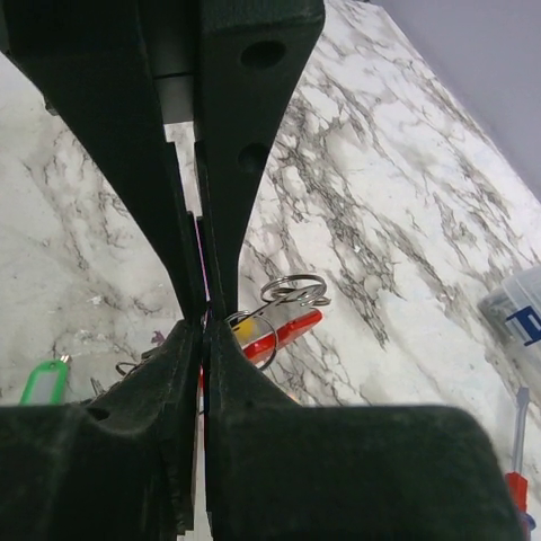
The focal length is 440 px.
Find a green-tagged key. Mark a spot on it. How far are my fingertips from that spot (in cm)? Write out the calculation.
Where the fingertips would meet: pixel (207, 331), depth: about 14.9 cm
Green-tagged key: pixel (44, 389), depth: about 23.5 cm
Forward = object depth - fingertip depth = 23.5 - 14.9 = 8.6 cm
Right of the fingertips: about -9.0 cm
Down from the fingertips: about 4.2 cm
Total distance = sqrt(forward^2 + right^2 + down^2) = sqrt(8.6^2 + (-9.0)^2 + 4.2^2) = 13.1 cm
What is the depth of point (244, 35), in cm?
7.2
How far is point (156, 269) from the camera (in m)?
0.31
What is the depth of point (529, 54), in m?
0.54
